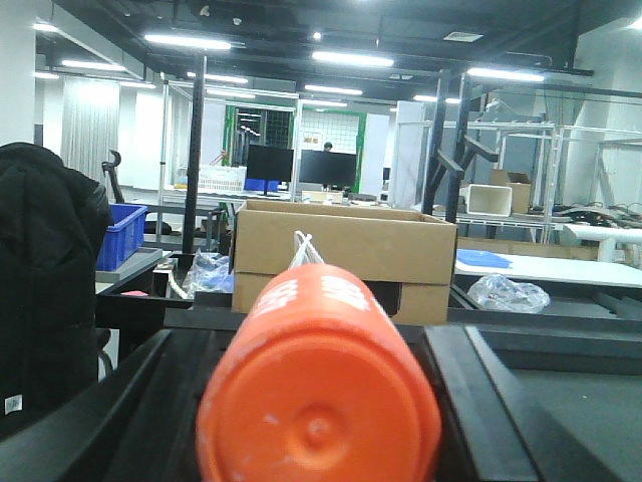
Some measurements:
(1) Relative to the camera, is the orange cylinder near column 321, row 403 nearer than the black jacket near column 46, row 281?
Solution: Yes
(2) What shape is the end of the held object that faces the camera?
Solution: Round, like a disc
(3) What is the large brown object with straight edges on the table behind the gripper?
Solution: It is a cardboard box.
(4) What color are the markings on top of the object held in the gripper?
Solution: White
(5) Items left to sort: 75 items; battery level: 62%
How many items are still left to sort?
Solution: 75 items
(6) Please tell me the depth of the blue bin near column 119, row 236 as seen from the camera.
Solution: 143.0 cm
